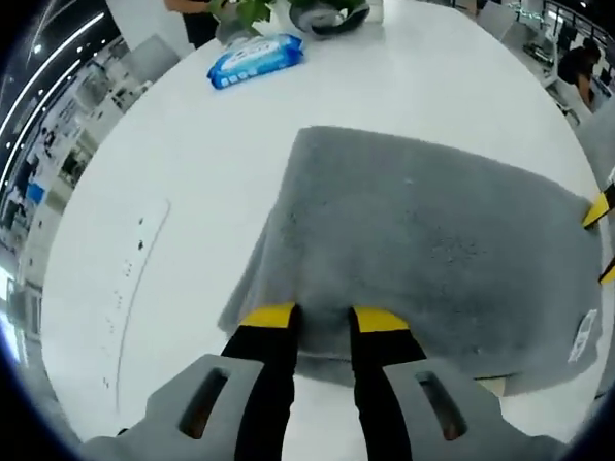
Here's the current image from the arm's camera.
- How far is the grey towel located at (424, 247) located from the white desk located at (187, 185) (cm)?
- 23.1 centimetres.
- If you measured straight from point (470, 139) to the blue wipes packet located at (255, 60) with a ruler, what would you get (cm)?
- 33.4 centimetres.
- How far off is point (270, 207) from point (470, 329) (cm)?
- 17.0 centimetres.
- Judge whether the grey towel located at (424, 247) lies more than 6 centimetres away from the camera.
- Yep.
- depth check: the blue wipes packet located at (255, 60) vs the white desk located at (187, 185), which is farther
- The blue wipes packet.
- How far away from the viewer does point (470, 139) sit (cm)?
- 16.3 centimetres.
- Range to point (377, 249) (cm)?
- 12.5 centimetres.
